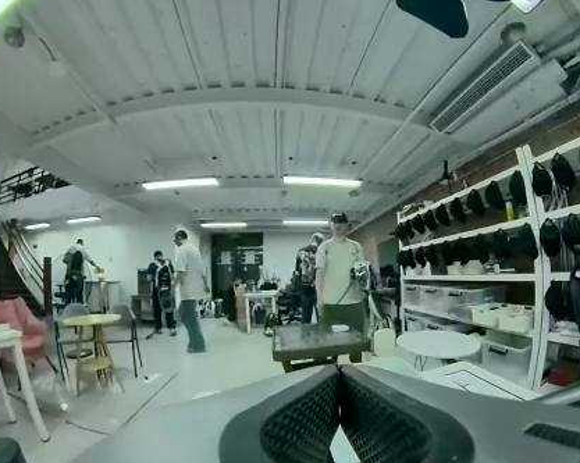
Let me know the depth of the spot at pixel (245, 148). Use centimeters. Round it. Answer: 329 cm
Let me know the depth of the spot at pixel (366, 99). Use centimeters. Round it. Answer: 212 cm
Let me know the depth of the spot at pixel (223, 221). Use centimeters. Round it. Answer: 552 cm
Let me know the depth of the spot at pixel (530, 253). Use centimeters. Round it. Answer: 91 cm
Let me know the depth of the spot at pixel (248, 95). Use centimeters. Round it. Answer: 207 cm
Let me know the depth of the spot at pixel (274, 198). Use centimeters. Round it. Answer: 509 cm
